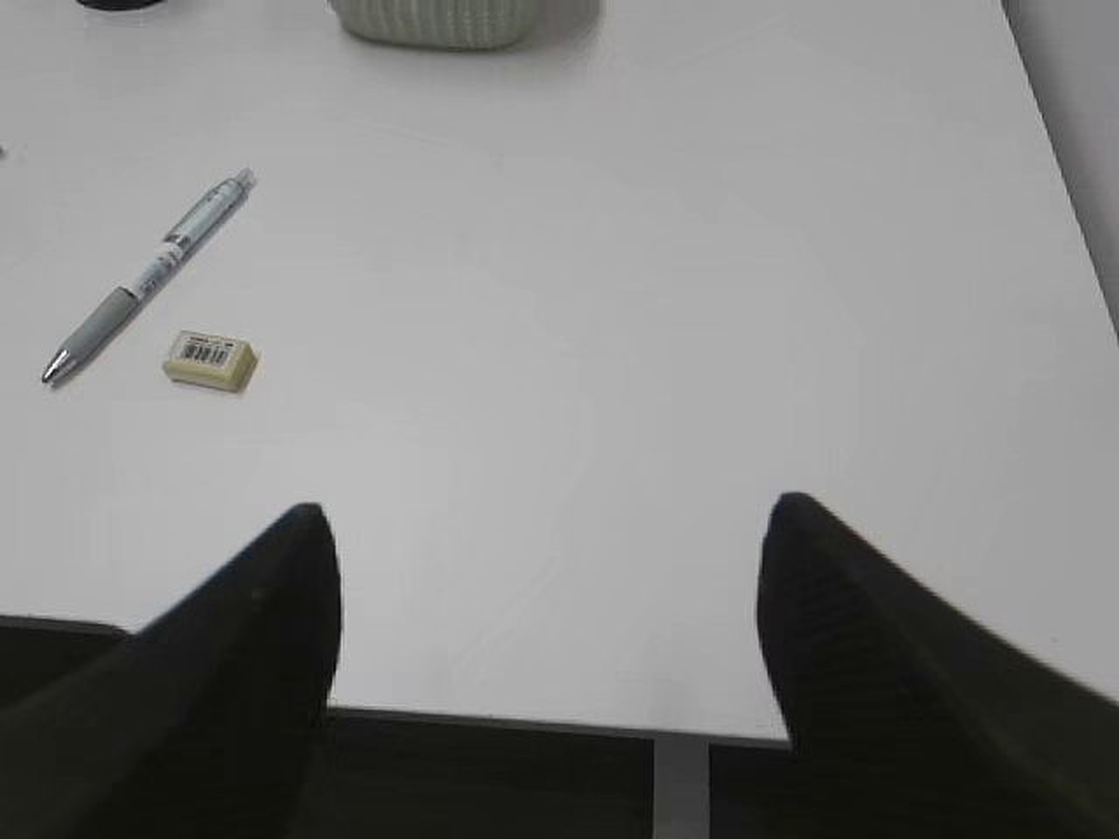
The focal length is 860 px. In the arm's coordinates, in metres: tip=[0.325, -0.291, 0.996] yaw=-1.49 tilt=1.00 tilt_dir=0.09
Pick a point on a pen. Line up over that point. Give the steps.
Pen: pixel (152, 278)
Spot straight below the gripper: (555, 796)
Gap right in the picture ≈ -0.187 m
Gap up in the picture ≈ 0.227 m
Picture right, in the arm's axes = (cos(yaw), sin(yaw)) = (cos(-1.49), sin(-1.49)) = (0.081, -0.997)
Picture up, in the arm's axes = (-sin(yaw), cos(yaw)) = (0.997, 0.081)
Move = gap right × picture right + gap up × picture up = -0.187 × (0.081, -0.997) + 0.227 × (0.997, 0.081) = (0.211, 0.205) m
New position = tip + move = (0.325, -0.291) + (0.211, 0.205) = (0.536, -0.086) m
Length of the move = √(0.211² + 0.205²) = 0.294 m
Lined up before moving (within 0.02 m)? 0.294 ≥ 0.02, so no
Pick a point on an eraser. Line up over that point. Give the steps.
Eraser: pixel (208, 359)
Spot straight below the gripper: (555, 796)
Gap right in the picture ≈ -0.150 m
Gap up in the picture ≈ 0.177 m
Picture right, in the arm's axes = (cos(yaw), sin(yaw)) = (cos(-1.49), sin(-1.49)) = (0.081, -0.997)
Picture up, in the arm's axes = (-sin(yaw), cos(yaw)) = (0.997, 0.081)
Move = gap right × picture right + gap up × picture up = -0.150 × (0.081, -0.997) + 0.177 × (0.997, 0.081) = (0.164, 0.164) m
New position = tip + move = (0.325, -0.291) + (0.164, 0.164) = (0.489, -0.127) m
Length of the move = √(0.164² + 0.164²) = 0.232 m
Lined up before moving (within 0.02 m)? 0.232 ≥ 0.02, so no
